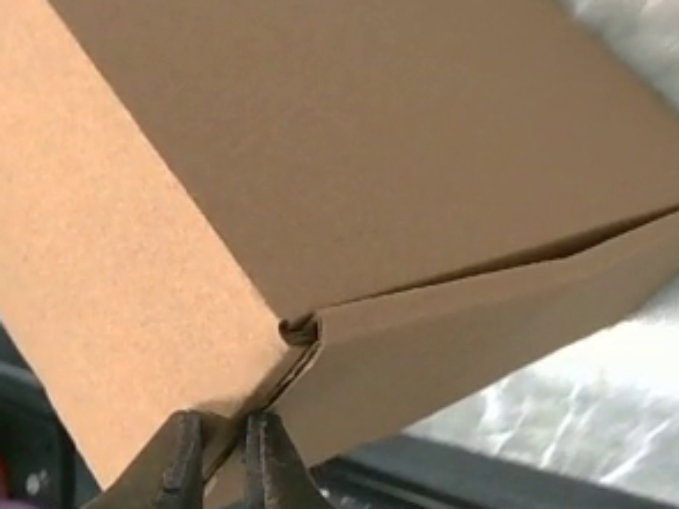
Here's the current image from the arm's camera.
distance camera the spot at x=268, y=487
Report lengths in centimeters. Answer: 10.7 cm
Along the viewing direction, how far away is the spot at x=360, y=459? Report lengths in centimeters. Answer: 36.4 cm
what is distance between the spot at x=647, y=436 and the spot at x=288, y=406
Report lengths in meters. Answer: 0.183 m
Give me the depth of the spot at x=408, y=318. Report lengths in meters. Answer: 0.144 m
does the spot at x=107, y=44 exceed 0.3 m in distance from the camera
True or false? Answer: false
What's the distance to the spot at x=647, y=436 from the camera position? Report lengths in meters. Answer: 0.291 m
